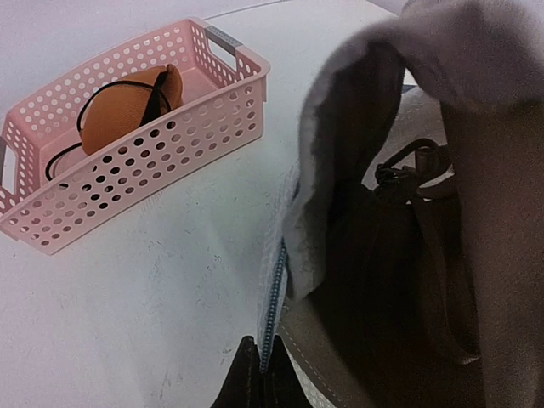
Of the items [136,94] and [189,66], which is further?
[189,66]

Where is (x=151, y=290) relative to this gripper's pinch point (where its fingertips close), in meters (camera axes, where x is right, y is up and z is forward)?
(-0.093, -0.022, 0.128)

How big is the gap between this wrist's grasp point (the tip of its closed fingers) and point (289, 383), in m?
0.031

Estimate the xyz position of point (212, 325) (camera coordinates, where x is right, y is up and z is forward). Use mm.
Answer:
(-40, -95, 203)

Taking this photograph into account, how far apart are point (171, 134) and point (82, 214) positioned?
112 millimetres

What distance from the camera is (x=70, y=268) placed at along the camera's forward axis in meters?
0.233

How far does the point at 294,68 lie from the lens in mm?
380

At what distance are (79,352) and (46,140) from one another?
0.296 m

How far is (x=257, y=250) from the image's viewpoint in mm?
236

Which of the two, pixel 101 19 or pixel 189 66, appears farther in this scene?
pixel 101 19

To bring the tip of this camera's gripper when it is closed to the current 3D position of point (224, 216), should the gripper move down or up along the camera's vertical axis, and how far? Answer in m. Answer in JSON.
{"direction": "up", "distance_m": 0.038}

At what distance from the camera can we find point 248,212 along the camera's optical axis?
25.6 centimetres

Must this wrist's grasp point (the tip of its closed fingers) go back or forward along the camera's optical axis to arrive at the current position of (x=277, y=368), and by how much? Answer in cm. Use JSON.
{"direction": "back", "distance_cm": 2.3}

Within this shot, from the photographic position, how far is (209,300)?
215mm

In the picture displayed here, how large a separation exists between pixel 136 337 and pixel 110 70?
326 mm

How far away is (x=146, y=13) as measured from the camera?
484mm

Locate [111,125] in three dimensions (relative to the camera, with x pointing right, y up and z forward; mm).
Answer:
(-157, 76, 264)

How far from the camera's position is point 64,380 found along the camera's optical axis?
174 mm

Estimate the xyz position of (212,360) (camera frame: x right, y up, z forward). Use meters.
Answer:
(-0.038, -0.118, 0.189)

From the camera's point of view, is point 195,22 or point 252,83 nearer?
point 252,83

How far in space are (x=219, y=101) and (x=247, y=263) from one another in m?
0.136

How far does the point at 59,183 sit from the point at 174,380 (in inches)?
6.85

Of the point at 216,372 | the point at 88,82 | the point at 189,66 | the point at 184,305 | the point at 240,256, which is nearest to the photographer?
the point at 216,372

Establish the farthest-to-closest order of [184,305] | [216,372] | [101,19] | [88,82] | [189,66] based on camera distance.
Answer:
[101,19] → [189,66] → [88,82] → [184,305] → [216,372]

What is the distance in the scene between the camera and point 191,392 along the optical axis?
0.175 meters

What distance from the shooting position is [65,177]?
187 millimetres

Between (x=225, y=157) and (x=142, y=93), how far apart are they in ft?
0.369
